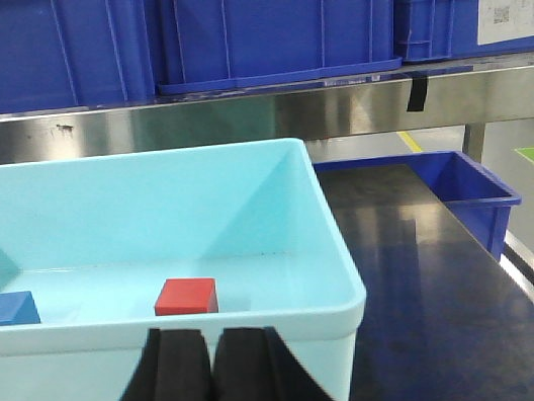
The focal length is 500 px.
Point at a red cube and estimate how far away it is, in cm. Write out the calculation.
Position in the image: (185, 296)
Endpoints: (158, 297), (216, 294)
Size in the image = √((216 - 158)² + (297 - 294)²) = 58 px
Real size ≈ 3.8 cm
Distance from the camera = focal length × real size / size in the image = 500 × 3.8 / 58 = 32.8 cm
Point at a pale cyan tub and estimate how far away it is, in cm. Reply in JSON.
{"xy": [333, 253], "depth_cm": 24.5}
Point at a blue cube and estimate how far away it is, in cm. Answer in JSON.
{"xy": [2, 308], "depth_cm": 33.8}
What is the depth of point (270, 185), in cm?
40.7
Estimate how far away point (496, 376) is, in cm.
28.6
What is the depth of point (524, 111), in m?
0.568
